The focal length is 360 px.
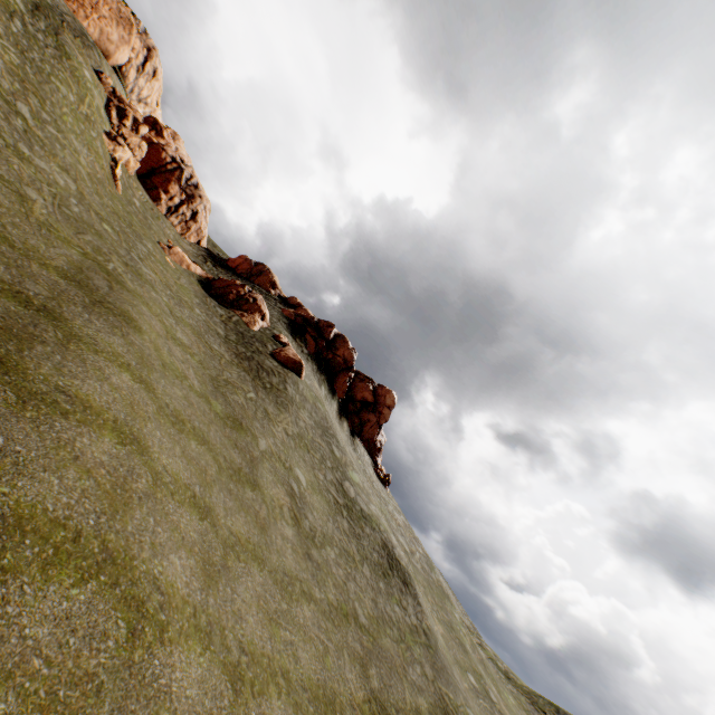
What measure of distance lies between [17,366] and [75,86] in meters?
25.4

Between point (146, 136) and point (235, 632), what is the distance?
4175 centimetres

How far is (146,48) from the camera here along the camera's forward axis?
53.3 metres

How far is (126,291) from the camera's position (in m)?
14.5

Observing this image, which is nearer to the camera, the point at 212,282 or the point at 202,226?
the point at 212,282

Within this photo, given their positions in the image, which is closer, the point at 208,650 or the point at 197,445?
the point at 208,650

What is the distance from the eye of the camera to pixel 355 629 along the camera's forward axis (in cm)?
1448

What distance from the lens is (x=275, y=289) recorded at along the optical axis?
43.8m

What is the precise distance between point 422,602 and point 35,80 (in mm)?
36241

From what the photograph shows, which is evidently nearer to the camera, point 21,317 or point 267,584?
point 21,317

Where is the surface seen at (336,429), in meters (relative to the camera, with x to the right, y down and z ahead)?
(-1.80, 6.28, 31.17)

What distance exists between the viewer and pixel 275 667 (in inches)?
350

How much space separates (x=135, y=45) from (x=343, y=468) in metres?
65.3

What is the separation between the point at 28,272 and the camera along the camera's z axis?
393 inches

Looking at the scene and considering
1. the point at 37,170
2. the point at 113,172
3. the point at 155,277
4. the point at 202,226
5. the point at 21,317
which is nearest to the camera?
the point at 21,317

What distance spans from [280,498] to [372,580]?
753 cm

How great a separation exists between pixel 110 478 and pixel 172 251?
81.1 ft

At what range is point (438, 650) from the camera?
19.2 m

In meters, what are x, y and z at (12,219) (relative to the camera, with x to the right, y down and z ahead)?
(-10.80, -4.32, 11.20)

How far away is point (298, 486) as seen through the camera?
18.2 m

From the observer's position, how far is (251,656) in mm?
8195

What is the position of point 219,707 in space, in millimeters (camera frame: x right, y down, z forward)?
(-2506, 6360, 6492)

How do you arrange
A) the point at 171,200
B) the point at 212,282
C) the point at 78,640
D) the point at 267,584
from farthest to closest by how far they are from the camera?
the point at 171,200 → the point at 212,282 → the point at 267,584 → the point at 78,640
